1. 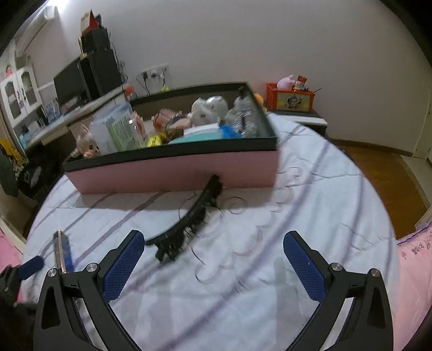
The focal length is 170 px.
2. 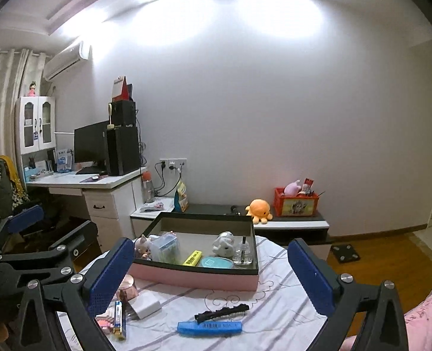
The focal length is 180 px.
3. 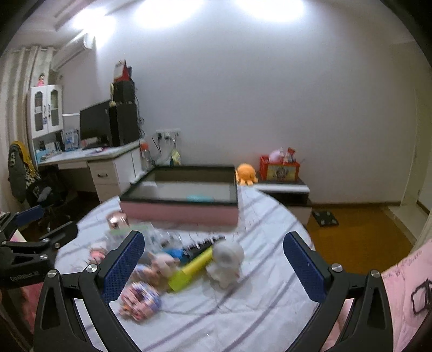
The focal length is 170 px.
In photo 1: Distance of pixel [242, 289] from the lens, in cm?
The photo places pixel [242, 289] at a depth of 10.2 centimetres.

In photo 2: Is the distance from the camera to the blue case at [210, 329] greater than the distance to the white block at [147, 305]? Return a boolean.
false

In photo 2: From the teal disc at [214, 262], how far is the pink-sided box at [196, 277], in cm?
A straight line from the teal disc at [214, 262] to the pink-sided box at [196, 277] would be 5.3 centimetres long.

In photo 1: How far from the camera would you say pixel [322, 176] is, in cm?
Measured from the camera, pixel [322, 176] is 16.3 centimetres away.

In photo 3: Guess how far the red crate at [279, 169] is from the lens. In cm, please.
The distance between the lens and the red crate at [279, 169] is 126.5 centimetres.

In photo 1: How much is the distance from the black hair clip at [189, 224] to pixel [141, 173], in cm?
The distance of the black hair clip at [189, 224] from pixel [141, 173] is about 7.6 centimetres.

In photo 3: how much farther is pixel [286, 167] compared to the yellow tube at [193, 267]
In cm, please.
Subtracting the depth of the yellow tube at [193, 267] from that of pixel [286, 167] gives 103.4 centimetres.

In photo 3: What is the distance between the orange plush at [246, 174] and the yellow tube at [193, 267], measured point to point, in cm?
The actual distance between the orange plush at [246, 174] and the yellow tube at [193, 267] is close to 106.4 centimetres.

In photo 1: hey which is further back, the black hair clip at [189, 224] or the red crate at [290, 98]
Given the black hair clip at [189, 224] and the red crate at [290, 98], the farther one from the lens is the red crate.

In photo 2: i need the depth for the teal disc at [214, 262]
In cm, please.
The distance from the camera to the teal disc at [214, 262] is 34.3 centimetres.

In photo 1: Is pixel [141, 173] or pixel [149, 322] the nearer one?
The nearer to the camera, of pixel [141, 173] and pixel [149, 322], is pixel [149, 322].

